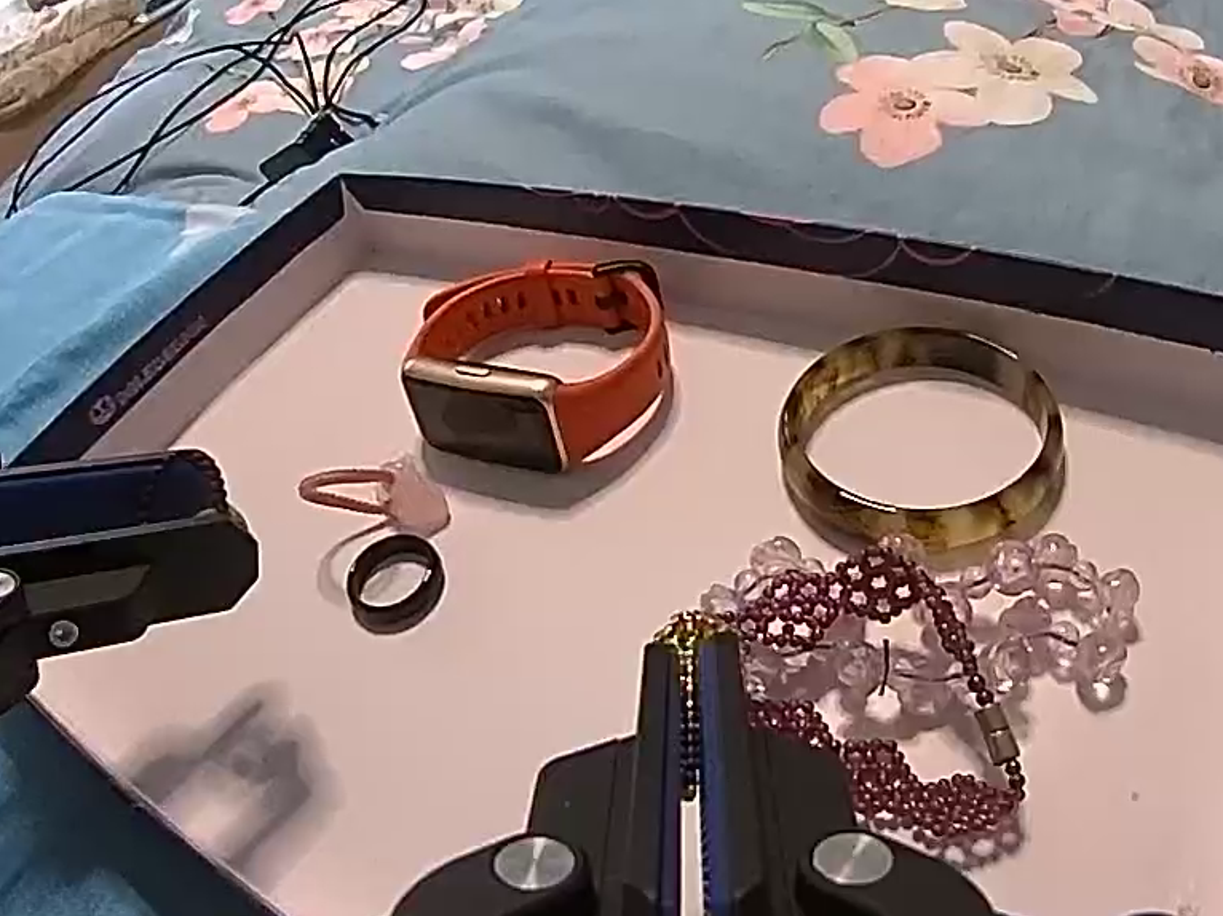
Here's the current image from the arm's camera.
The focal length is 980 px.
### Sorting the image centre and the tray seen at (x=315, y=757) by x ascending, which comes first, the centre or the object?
the object

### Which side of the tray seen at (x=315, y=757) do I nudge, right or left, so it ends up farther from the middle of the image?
right

